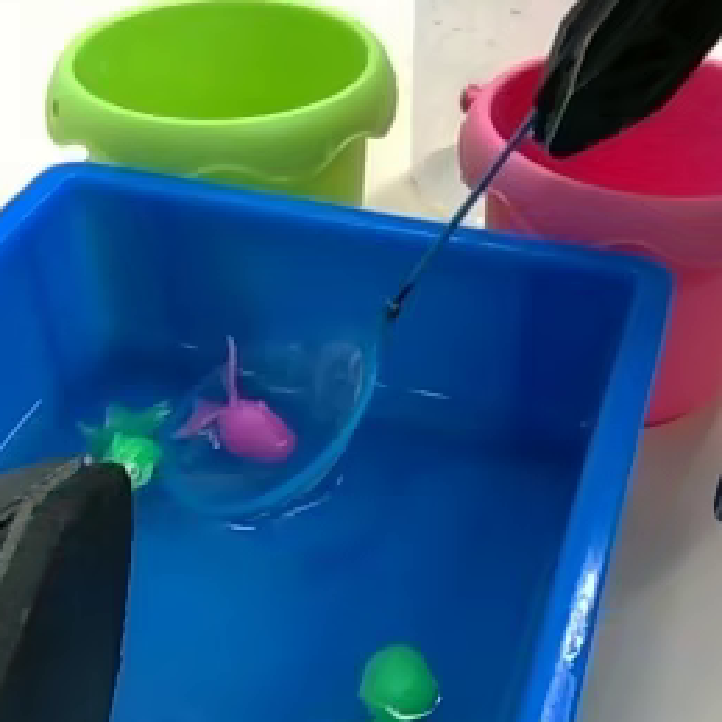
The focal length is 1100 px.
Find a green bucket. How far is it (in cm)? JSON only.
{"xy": [243, 93], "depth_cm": 41.3}
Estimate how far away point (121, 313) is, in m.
0.351
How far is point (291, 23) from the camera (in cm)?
40.3
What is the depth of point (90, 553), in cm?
8.0
